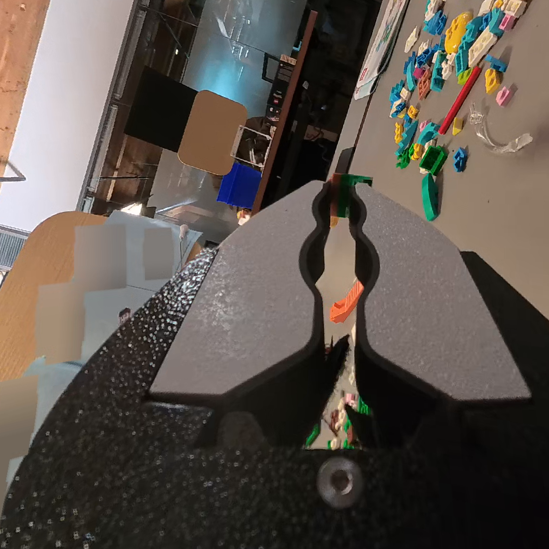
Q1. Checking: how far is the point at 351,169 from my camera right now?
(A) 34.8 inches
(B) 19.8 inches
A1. B

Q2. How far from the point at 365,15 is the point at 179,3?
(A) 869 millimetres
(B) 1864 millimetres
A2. B

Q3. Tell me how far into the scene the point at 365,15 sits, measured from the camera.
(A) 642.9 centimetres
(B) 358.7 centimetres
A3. B

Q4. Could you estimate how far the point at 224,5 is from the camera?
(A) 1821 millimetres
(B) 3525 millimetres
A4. B

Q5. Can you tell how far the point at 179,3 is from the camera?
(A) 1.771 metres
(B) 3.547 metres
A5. B

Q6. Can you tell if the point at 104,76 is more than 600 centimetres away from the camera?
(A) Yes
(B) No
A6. B

